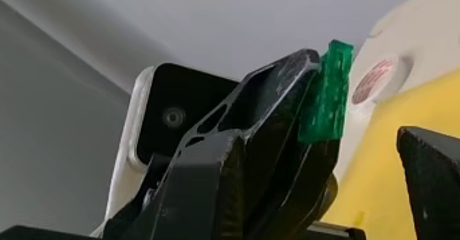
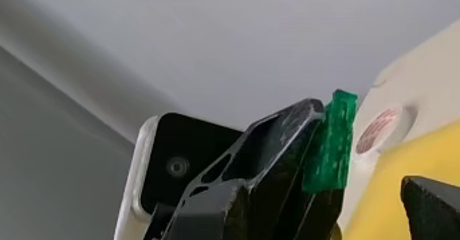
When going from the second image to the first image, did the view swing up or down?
down

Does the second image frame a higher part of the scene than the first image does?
yes

